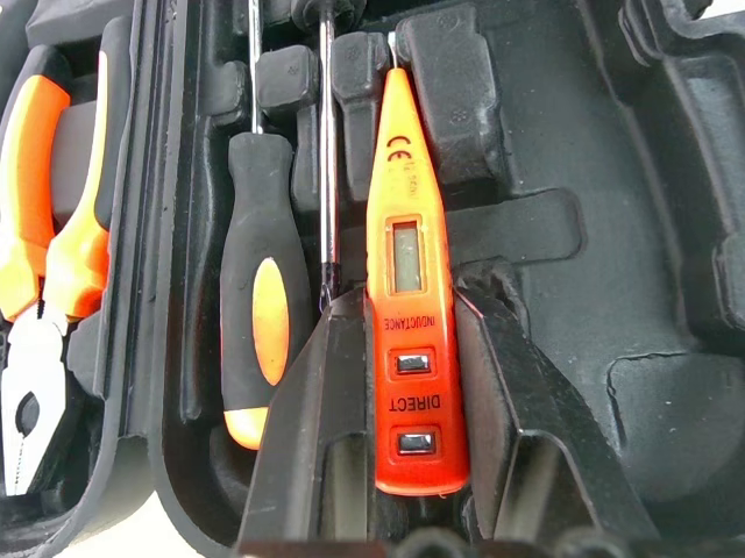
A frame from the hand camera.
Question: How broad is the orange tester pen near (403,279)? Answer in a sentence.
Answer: The orange tester pen near (403,279) is approximately 1.7 centimetres in width.

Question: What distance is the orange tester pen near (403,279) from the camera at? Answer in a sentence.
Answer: Relative to the camera, the orange tester pen near (403,279) sits at a depth of 9.2 centimetres.

